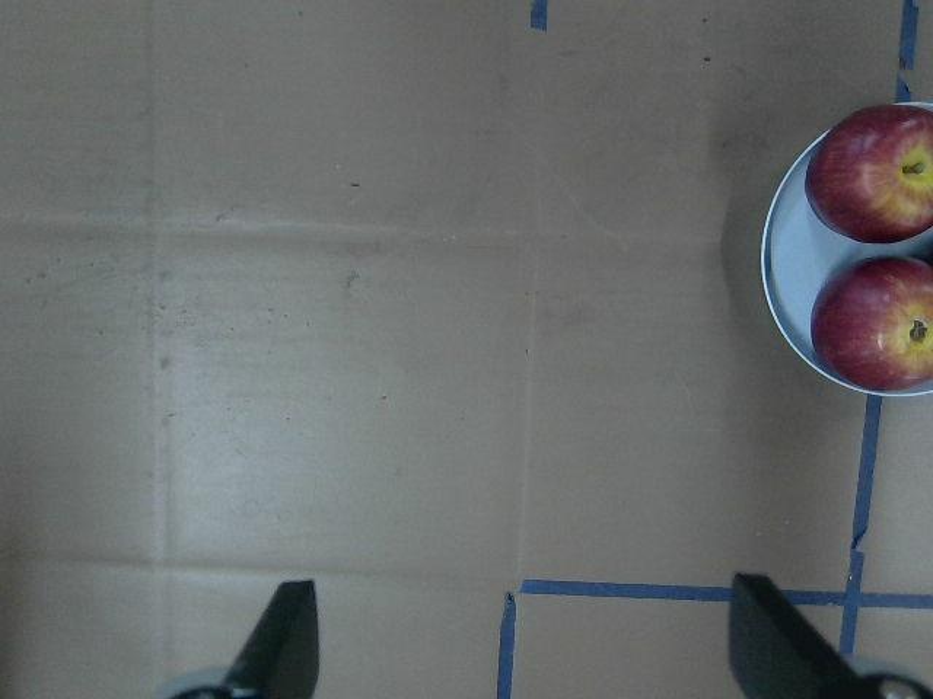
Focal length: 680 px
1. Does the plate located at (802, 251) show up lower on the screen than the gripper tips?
no
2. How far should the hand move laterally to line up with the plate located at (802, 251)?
7.9 inches right
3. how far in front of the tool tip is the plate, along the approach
approximately 11.3 inches
